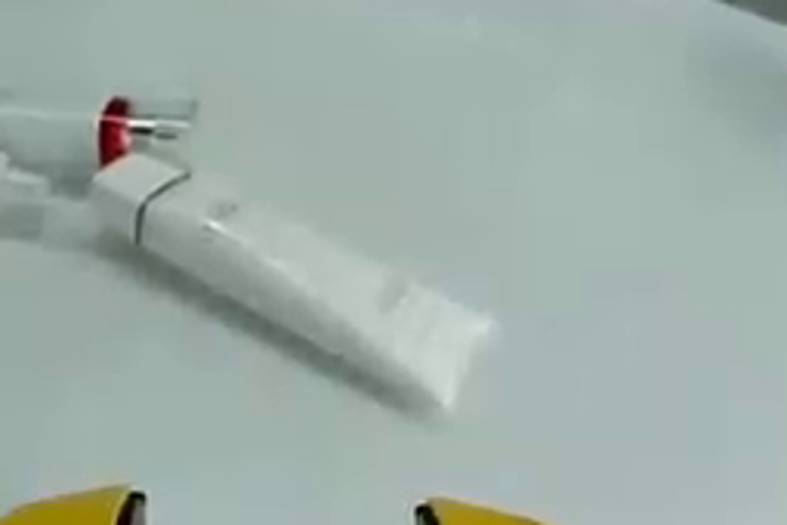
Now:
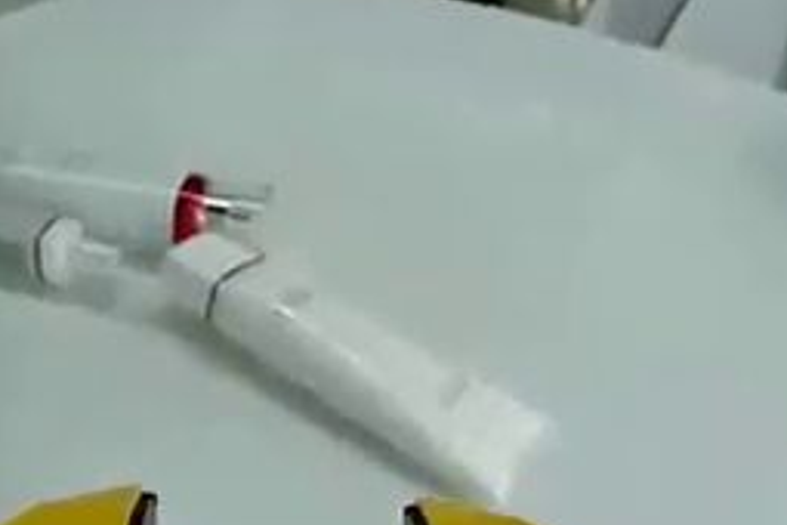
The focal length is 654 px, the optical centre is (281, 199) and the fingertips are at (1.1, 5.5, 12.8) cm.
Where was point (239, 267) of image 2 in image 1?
[166, 185]
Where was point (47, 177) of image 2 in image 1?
out of view
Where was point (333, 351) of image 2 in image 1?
[264, 262]
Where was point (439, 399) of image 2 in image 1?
[377, 305]
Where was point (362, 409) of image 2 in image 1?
[295, 317]
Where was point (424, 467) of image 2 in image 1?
[363, 372]
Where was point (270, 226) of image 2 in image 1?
[196, 143]
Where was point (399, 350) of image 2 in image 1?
[333, 258]
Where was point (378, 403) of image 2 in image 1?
[311, 310]
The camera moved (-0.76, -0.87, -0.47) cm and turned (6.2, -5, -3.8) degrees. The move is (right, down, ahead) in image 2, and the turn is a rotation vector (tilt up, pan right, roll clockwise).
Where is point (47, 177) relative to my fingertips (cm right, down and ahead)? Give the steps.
In image 1: out of view, so can't triangulate
Estimated depth ≈ 34.0 cm
Right of the camera ≈ -12.7 cm
Down from the camera ≈ -1.2 cm
From the fingertips = (right, down, depth) - fingertips = (-12.7, -1.2, 34.0) - (1.1, 5.5, 12.8) = (-13.8, -6.7, 21.2) cm
Between the fingers? no
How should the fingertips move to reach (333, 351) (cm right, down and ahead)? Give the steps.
In image 1: (264, 262)
Lens distortion: too large to triangulate
Estimated depth ≈ 26.1 cm
Right of the camera = (x - centre x) * depth / focal length = (333 - 281) * 26.1 / 654 = 2.1 cm
Down from the camera = (y - centre y) * depth / focal length = (351 - 199) * 26.1 / 654 = 6.1 cm
From the fingertips = (right, down, depth) - fingertips = (2.1, 6.1, 26.1) - (1.1, 5.5, 12.8) = (1.0, 0.6, 13.3) cm
Between the fingers? no
